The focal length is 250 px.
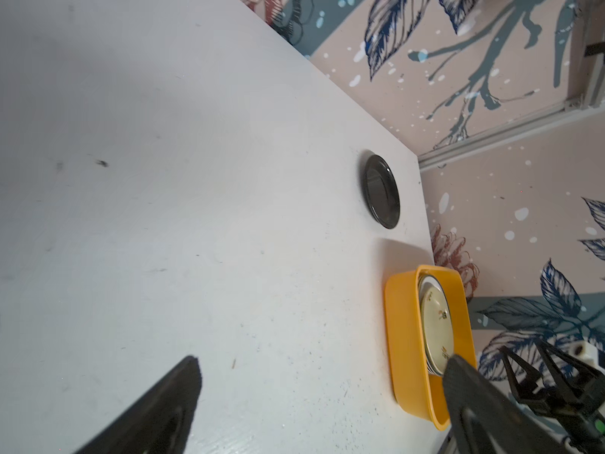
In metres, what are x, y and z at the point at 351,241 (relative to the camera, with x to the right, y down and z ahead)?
(0.084, 0.023, 0.432)

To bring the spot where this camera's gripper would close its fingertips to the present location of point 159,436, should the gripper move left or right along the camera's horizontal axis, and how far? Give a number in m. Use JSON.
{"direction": "left", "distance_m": 0.048}

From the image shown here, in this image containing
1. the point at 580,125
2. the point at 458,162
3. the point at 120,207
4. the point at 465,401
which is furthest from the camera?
the point at 458,162

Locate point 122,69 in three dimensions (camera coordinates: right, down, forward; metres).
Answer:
(-0.151, -0.124, 0.225)

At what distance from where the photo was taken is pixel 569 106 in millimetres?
586

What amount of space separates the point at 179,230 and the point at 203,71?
16.7cm

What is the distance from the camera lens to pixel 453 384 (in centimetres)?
8.3

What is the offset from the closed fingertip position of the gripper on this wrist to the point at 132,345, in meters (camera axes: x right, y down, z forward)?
(-0.129, 0.032, 0.103)

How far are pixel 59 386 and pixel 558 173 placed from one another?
0.942m

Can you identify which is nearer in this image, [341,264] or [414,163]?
[341,264]

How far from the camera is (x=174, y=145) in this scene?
0.245m

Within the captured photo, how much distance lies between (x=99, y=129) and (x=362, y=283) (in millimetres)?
382

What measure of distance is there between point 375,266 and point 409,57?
0.381 m

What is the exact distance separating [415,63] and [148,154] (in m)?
0.506

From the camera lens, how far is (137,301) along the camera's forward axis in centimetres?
20.4

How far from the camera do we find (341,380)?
35.3cm

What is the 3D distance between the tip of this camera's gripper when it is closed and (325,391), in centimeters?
27.6

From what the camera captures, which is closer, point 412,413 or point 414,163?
point 412,413

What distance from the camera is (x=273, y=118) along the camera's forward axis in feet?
1.144

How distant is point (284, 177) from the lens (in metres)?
0.344

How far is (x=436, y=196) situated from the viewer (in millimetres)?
819

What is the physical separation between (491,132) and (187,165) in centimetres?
82.6

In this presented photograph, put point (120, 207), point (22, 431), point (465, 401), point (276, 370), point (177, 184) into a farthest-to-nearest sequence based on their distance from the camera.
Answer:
point (276, 370), point (177, 184), point (120, 207), point (22, 431), point (465, 401)

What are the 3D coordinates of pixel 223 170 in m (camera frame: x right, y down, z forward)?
(-0.083, -0.056, 0.278)

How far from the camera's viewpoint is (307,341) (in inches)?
12.65

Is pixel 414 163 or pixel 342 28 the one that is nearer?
pixel 342 28

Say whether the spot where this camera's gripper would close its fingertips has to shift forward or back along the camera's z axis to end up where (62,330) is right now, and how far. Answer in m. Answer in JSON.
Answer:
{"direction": "forward", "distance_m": 0.079}
